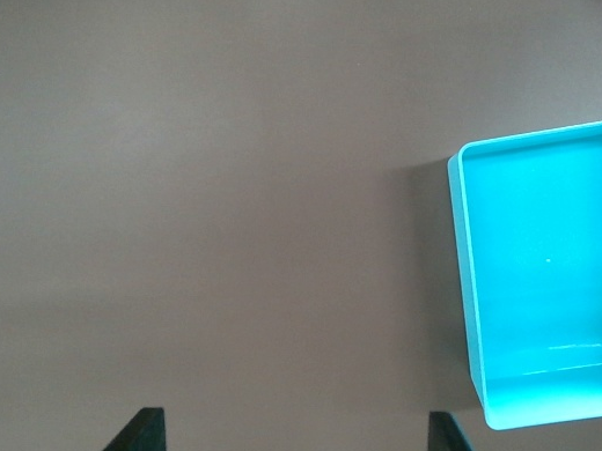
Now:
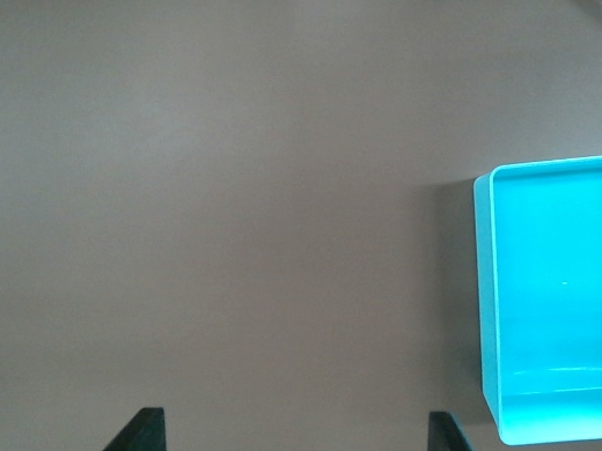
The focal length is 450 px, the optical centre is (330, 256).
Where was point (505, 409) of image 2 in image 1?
[490, 393]
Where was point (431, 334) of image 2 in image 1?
[413, 321]
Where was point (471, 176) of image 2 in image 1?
[445, 156]
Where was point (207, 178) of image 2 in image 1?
[173, 175]
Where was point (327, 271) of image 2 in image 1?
[302, 262]
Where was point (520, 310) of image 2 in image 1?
[504, 291]
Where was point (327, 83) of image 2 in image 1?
[288, 68]
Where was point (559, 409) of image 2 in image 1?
[549, 390]
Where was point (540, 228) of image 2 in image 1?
[519, 205]
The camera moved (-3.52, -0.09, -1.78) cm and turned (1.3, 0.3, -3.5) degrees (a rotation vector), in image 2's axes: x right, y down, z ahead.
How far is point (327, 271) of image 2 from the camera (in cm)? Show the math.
In image 1: (302, 262)
Lens distortion: small
With the camera's turn undone = (302, 262) rotated by (-1.3, -0.3, 3.5) degrees = (299, 270)
Disparity in x = 299 - 327 = -28 px
Pixels from centre = 299 - 330 = -31 px
Depth = (focal length * move right - pixels from centre * move ahead) / disparity = (450 * (-3.52) - (-31) * (-1.78)) / (-28) = (-1584 - 55.18) / (-28) = -1639.18 / (-28) = 58.5 cm
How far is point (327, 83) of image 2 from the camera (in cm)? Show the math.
In image 1: (288, 68)
Lens distortion: small
With the camera's turn undone = (288, 68) rotated by (-1.3, -0.3, 3.5) degrees = (297, 78)
Disparity in x = 297 - 327 = -30 px
Pixels from centre = 297 - 330 = -33 px
Depth = (focal length * move right - pixels from centre * move ahead) / disparity = (450 * (-3.52) - (-33) * (-1.78)) / (-30) = (-1584 - 58.74) / (-30) = -1642.74 / (-30) = 54.8 cm
